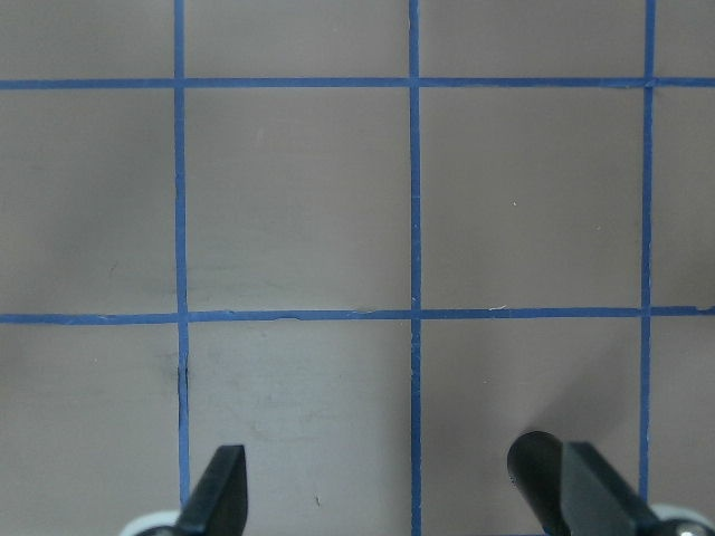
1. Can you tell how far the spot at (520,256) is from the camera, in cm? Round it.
roughly 54 centimetres
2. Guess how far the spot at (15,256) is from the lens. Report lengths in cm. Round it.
roughly 53 centimetres
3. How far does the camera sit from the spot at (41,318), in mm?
roughly 529 millimetres
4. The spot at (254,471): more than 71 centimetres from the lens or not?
no
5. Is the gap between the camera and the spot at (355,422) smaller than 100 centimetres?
yes
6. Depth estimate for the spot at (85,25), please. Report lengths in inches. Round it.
roughly 21 inches
